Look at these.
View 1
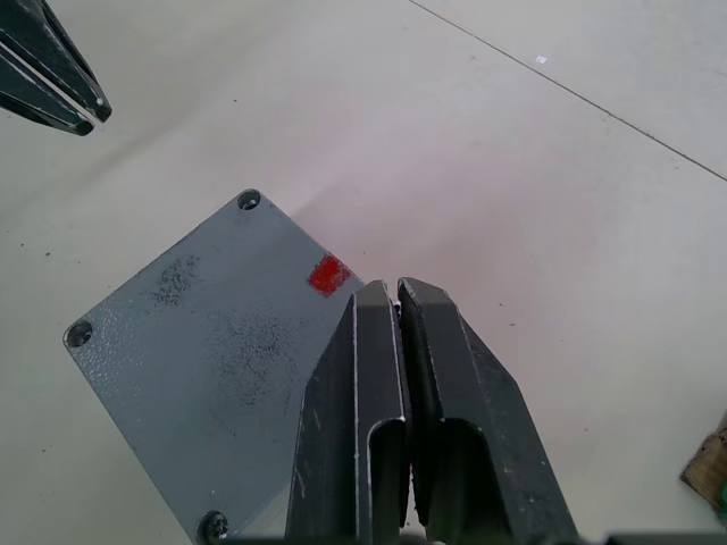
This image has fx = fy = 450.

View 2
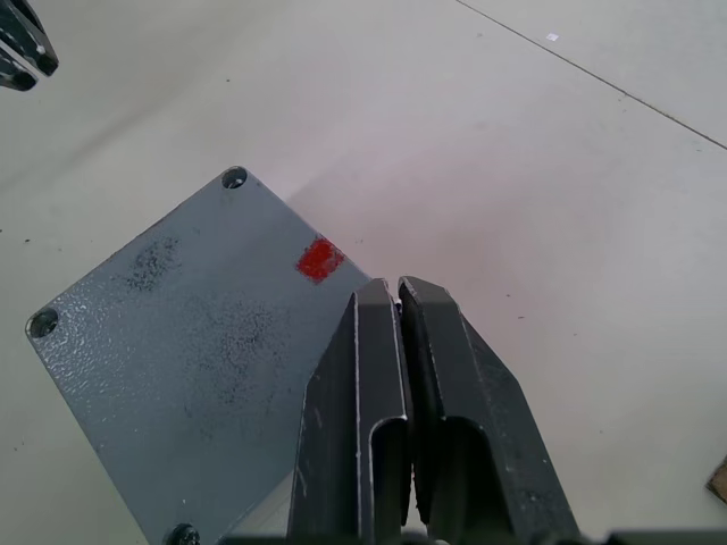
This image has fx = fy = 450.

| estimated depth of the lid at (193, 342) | 105 millimetres |
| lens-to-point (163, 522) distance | 85 millimetres |
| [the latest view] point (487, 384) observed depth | 64 millimetres |
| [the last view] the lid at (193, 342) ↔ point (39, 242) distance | 157 millimetres |
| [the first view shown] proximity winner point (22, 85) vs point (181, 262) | point (22, 85) |
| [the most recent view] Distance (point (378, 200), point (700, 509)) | 147 millimetres |
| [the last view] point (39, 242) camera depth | 209 millimetres |
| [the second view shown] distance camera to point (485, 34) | 229 millimetres |
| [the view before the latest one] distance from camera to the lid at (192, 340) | 119 millimetres |
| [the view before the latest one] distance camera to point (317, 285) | 123 millimetres |
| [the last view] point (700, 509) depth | 124 millimetres |
